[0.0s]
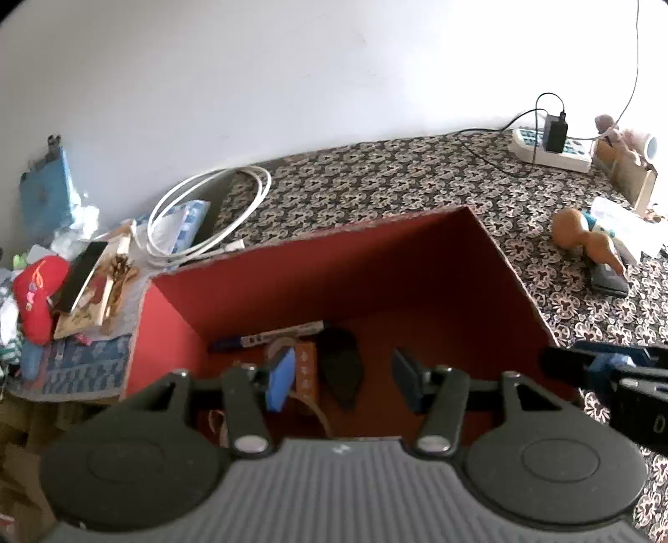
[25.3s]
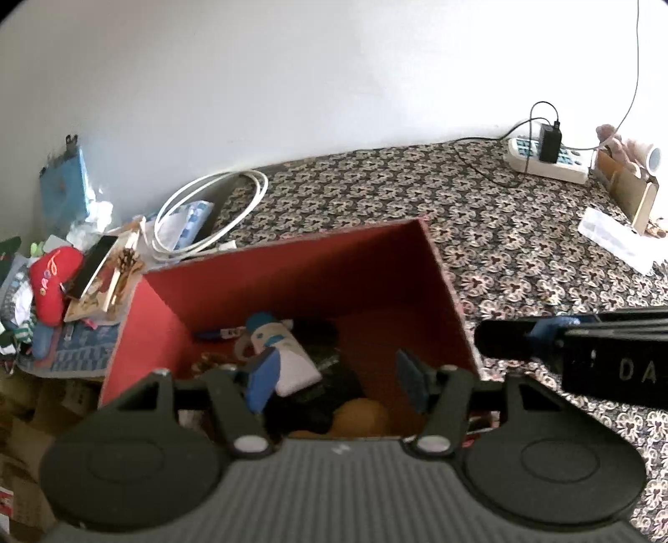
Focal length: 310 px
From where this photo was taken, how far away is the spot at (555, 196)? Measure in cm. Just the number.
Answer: 45.0
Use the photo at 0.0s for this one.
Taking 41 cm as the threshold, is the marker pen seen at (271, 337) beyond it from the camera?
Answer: No.
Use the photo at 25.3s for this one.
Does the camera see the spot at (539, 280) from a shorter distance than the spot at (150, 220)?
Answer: Yes.
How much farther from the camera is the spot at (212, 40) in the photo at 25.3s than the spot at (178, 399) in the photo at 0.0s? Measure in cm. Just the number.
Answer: 35.6
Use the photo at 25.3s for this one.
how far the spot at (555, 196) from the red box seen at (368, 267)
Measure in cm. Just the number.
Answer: 40.4
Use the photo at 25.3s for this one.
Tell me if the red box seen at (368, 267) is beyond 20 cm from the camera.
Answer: Yes.
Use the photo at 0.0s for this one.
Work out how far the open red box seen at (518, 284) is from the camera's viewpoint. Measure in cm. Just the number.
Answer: 19.0
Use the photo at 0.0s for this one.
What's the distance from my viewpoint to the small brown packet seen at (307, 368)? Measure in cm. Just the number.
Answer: 28.1
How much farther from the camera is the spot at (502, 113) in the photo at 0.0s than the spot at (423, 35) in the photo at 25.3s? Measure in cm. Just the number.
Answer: 12.0
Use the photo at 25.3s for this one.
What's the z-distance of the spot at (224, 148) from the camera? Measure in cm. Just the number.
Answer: 61.2
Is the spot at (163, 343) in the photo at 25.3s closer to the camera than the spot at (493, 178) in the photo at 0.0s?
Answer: Yes.
